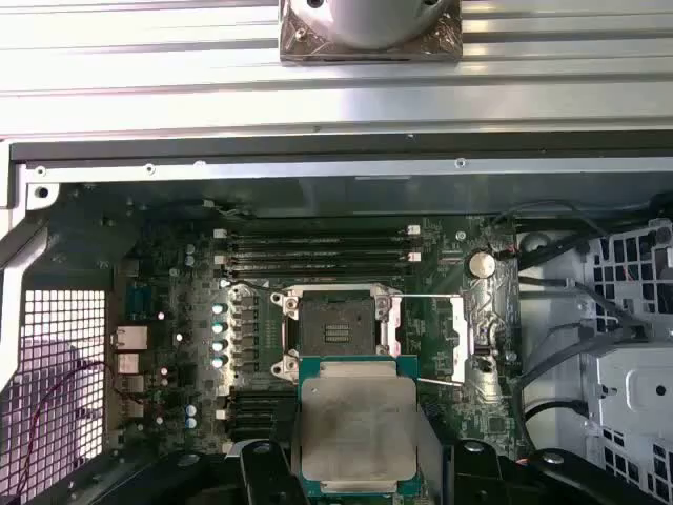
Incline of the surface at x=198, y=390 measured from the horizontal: 1 degree
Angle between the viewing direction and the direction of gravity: 6 degrees
